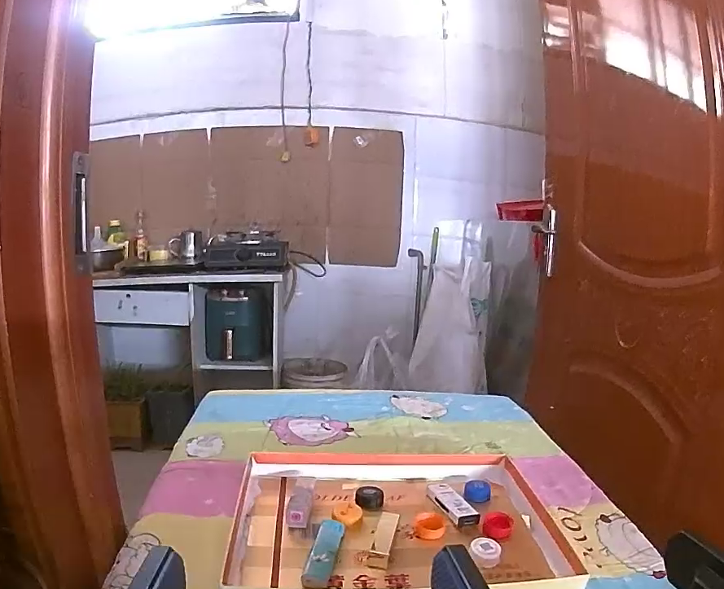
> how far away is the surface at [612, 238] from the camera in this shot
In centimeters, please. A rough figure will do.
roughly 96 centimeters
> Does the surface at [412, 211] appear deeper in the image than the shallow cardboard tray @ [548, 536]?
yes
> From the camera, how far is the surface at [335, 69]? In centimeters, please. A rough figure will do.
roughly 225 centimeters
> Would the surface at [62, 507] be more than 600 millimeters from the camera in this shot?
no
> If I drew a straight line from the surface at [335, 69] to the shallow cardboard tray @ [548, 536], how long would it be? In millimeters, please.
roughly 2284 millimeters
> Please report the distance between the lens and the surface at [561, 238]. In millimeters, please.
roughly 1176 millimeters
